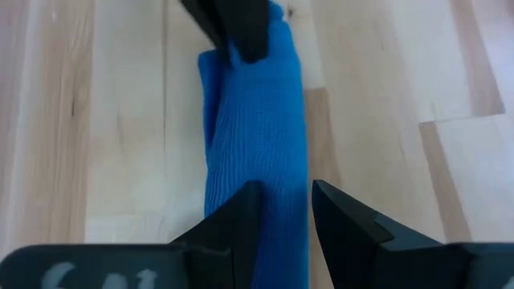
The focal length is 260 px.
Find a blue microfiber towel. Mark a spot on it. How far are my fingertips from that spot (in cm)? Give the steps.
Where the fingertips would meet: at (283, 192), depth ~ 11.0 cm
Blue microfiber towel: at (254, 120), depth ~ 11.9 cm
Forward = object depth - fingertip depth = 11.9 - 11.0 = 0.9 cm
Right of the fingertips ~ -1.2 cm
Down from the fingertips ~ -3.2 cm
Total distance = sqrt(forward**2 + right**2 + down**2) = sqrt(0.9**2 + (-1.2)**2 + (-3.2)**2) = 3.5 cm
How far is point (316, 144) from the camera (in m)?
0.134
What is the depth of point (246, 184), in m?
0.101
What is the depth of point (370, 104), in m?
0.136
